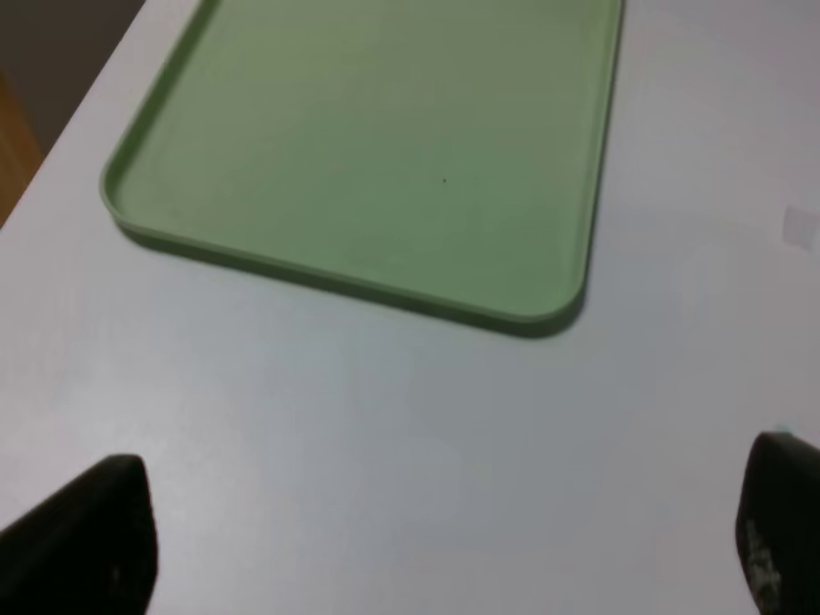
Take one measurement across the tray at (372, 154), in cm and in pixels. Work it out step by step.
True span ~ 26.7 cm
Edge pixels: (142, 106), (600, 171)
Apparent span = sqrt((600 - 142)**2 + (171 - 106)**2) = 463 px
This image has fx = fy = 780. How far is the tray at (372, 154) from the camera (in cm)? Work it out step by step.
Distance = focal length * true span / apparent span = 780 * 26.7 / 463 = 45.0 cm
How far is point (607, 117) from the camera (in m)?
0.487
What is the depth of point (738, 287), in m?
0.426
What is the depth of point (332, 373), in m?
0.380
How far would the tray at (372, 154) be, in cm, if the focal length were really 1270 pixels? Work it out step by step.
Distance = focal length * true span / apparent span = 1270 * 26.7 / 463 = 73.2 cm
